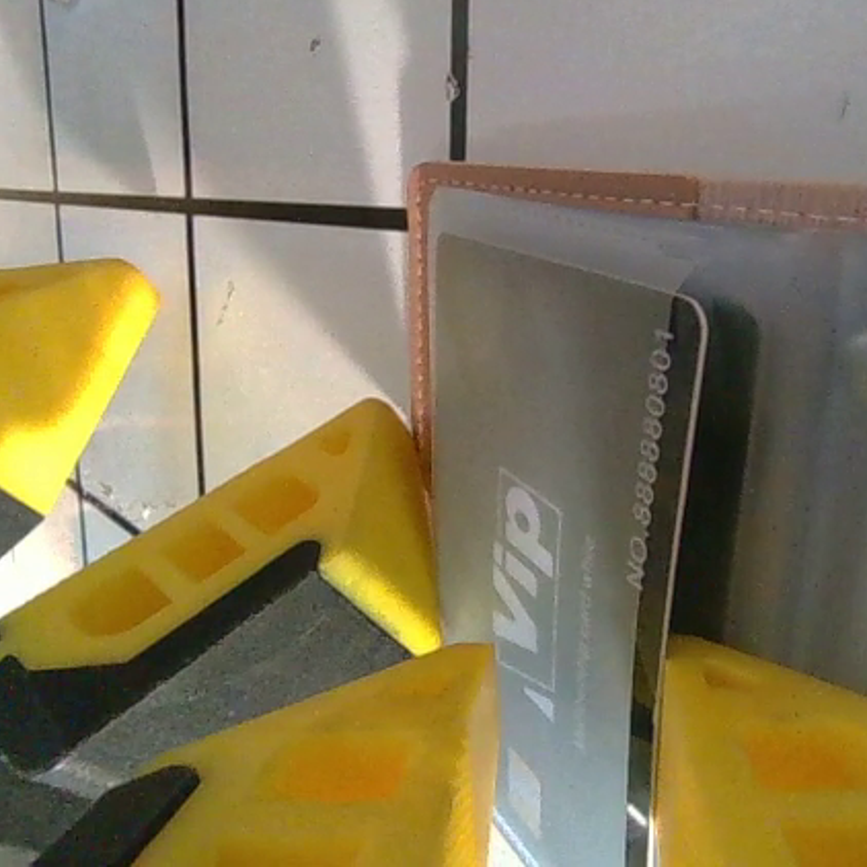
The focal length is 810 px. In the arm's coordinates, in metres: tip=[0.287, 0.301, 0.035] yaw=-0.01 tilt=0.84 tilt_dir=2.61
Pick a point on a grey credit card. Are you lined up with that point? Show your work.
Grey credit card: at (551, 457)
Going straight down, the gripper lands at: (578, 676)
Offset right in the image ~ -0.003 m
Offset up in the image ~ 0.025 m
Image right, in the arm's axes = (cos(yaw), sin(yaw)) = (cos(-0.01), sin(-0.01)) = (1.000, -0.010)
Image up, in the arm's axes = (-sin(yaw), cos(yaw)) = (0.010, 1.000)
Move = offset right * image right + offset up * image up = -0.003 * (1.000, -0.010) + 0.025 * (0.010, 1.000) = (-0.003, 0.025) m
Target = tip + move = (0.287, 0.301) + (-0.003, 0.025) = (0.284, 0.326) m
Distance to move = sqrt((-0.003)**2 + 0.025**2) = 0.025 m
Lined up (within 0.02 m)? 0.025 >= 0.02, so no
